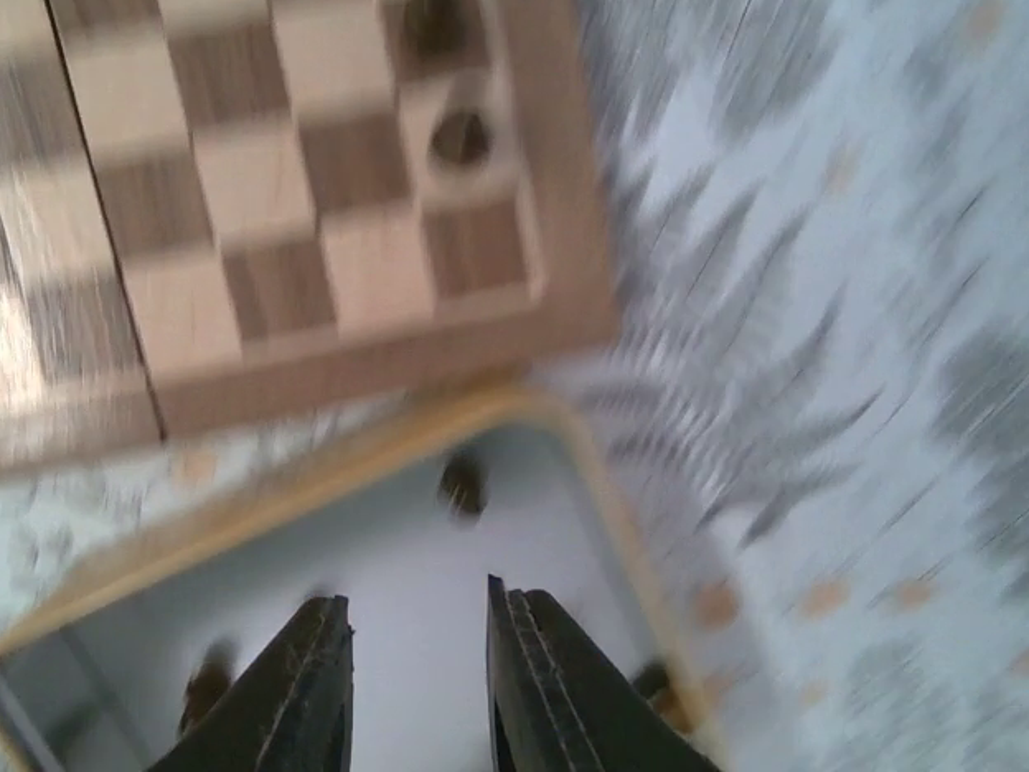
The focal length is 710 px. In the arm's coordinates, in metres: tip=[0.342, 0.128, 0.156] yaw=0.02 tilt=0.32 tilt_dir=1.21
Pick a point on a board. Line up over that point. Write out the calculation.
Board: at (213, 248)
Spot straight below the gripper: (390, 437)
Error right in the picture: about -0.050 m
Error up in the picture: about 0.057 m
Picture right, in the arm's axes = (cos(yaw), sin(yaw)) = (cos(0.02), sin(0.02)) = (1.000, 0.020)
Picture up, in the arm's axes = (-sin(yaw), cos(yaw)) = (-0.020, 1.000)
Move = error right * picture right + error up * picture up = -0.050 * (1.000, 0.020) + 0.057 * (-0.020, 1.000) = (-0.051, 0.056) m
Target = tip + move = (0.342, 0.128) + (-0.051, 0.056) = (0.291, 0.184) m
Distance to move = sqrt((-0.051)^2 + 0.056^2) = 0.076 m
Lined up already (within 0.02 m)? 0.076 >= 0.02, so no
